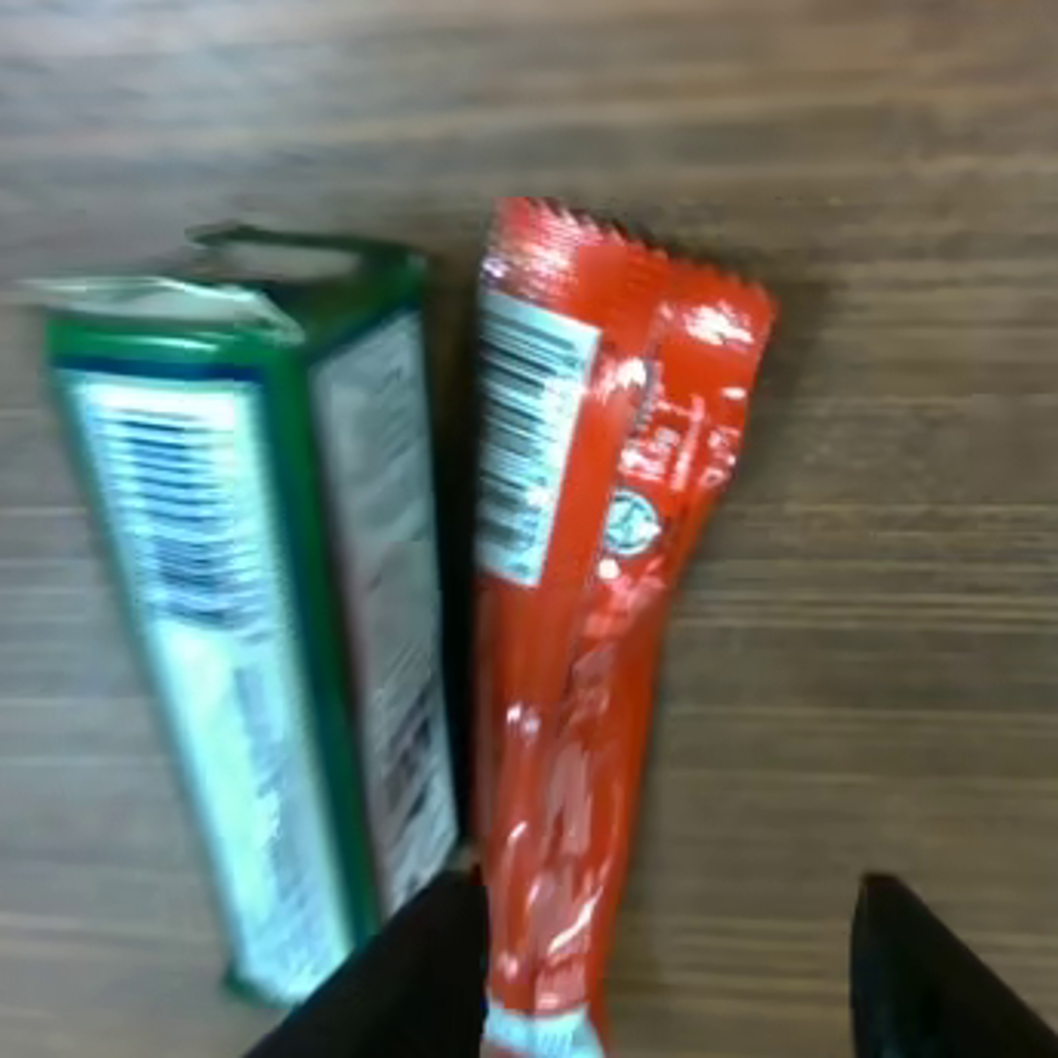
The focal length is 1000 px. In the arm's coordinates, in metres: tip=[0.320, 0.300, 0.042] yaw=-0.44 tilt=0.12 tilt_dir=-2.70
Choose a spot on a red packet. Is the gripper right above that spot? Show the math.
Red packet: pixel (588, 616)
Where the gripper would land: (697, 613)
Offset right in the picture ≈ -0.013 m
Offset up in the picture ≈ 0.008 m
Picture right, in the arm's axes = (cos(yaw), sin(yaw)) = (cos(-0.44), sin(-0.44)) = (0.905, -0.426)
Picture up, in the arm's axes = (-sin(yaw), cos(yaw)) = (0.426, 0.905)
Move = offset right × picture right + offset up × picture up = -0.013 × (0.905, -0.426) + 0.008 × (0.426, 0.905) = (-0.008, 0.013) m
New position = tip + move = (0.320, 0.300) + (-0.008, 0.013) = (0.312, 0.313) m
Length of the move = √((-0.008)² + 0.013²) = 0.015 m
Lined up (within 0.02 m)? 0.015 < 0.02, so yes
